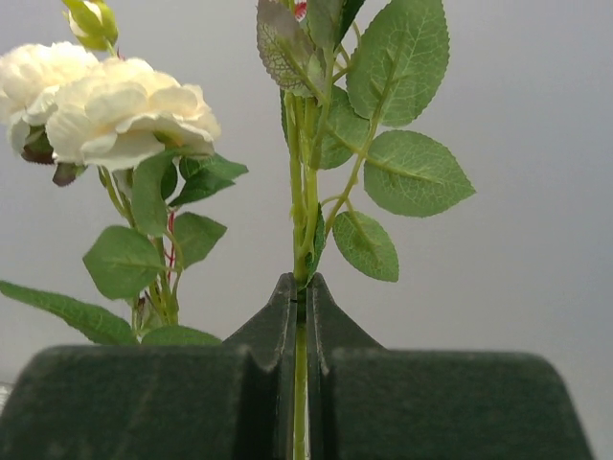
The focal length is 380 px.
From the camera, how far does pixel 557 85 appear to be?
37.3cm

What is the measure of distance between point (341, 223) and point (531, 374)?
0.118 meters

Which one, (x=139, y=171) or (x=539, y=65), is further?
(x=539, y=65)

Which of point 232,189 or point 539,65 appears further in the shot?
point 232,189

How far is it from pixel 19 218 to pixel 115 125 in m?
0.585

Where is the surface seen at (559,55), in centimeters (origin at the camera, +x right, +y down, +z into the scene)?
(24.9, -17.6, 36.7)

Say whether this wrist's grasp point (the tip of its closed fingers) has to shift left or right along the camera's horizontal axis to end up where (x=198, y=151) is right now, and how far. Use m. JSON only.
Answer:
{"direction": "left", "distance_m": 0.051}

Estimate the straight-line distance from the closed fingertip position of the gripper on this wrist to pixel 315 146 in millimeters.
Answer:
54

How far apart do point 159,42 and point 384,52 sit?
440mm

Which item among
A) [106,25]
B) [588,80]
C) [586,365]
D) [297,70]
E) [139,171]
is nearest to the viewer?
[297,70]

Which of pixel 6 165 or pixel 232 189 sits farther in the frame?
pixel 6 165

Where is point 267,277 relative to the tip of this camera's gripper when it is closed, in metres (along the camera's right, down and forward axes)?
(-0.052, 0.039, 0.363)

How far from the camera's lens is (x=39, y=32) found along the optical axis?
0.503 meters

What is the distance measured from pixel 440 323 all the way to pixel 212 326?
321 mm

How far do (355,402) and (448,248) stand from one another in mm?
437

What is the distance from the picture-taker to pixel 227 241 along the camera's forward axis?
1.687ft

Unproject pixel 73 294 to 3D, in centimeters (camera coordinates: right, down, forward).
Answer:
(-38.7, 10.0, 61.8)

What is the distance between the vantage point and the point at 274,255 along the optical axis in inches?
19.71

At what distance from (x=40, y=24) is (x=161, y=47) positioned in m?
0.183

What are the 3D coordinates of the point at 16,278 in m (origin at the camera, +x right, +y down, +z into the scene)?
(-0.502, 0.076, 0.644)

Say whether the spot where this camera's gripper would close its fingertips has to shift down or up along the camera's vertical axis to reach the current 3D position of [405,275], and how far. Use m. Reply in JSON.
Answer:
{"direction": "down", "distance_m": 0.031}

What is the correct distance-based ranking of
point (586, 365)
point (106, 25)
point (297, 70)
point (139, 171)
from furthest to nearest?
point (586, 365), point (106, 25), point (139, 171), point (297, 70)

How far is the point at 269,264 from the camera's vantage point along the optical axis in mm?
506

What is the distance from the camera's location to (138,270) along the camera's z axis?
0.173m

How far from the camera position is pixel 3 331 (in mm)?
692

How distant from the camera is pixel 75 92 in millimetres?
159

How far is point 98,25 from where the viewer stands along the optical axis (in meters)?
0.219
